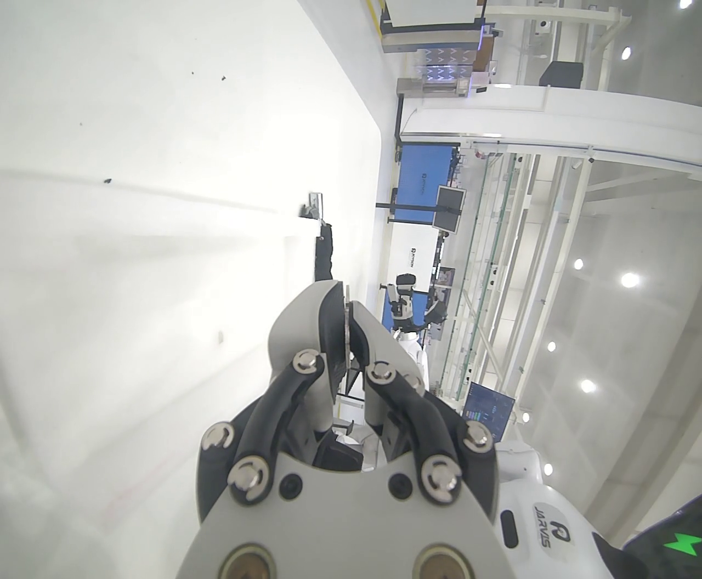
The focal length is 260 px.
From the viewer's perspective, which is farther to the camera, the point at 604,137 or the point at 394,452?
the point at 604,137

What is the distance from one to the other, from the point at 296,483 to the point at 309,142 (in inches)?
15.29

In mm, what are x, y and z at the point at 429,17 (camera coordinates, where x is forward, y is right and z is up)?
(2494, 878, 2917)

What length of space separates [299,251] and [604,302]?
212.04 inches

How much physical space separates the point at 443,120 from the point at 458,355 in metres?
4.614

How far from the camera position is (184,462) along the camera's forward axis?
0.735ft

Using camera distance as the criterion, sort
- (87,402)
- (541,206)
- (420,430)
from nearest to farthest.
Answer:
(420,430)
(87,402)
(541,206)

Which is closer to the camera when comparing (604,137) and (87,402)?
(87,402)

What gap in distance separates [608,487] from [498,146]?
5.523 metres

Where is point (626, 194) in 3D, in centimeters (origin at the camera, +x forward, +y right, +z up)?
(358.7, 423.9, 158.0)

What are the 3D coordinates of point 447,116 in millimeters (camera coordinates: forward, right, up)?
(3725, 1512, 2687)

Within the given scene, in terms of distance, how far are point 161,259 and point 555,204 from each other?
18.406 ft

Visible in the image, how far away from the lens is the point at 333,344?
113 mm

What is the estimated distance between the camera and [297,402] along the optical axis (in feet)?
0.272

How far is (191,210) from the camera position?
184mm

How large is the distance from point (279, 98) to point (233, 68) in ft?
0.247

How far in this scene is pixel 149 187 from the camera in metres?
0.158

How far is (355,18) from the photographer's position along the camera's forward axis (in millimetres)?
2127

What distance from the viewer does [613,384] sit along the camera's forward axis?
3620mm

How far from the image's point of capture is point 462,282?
5.728 metres

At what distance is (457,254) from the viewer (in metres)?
5.534

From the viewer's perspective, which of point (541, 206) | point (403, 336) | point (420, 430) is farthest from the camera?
point (541, 206)
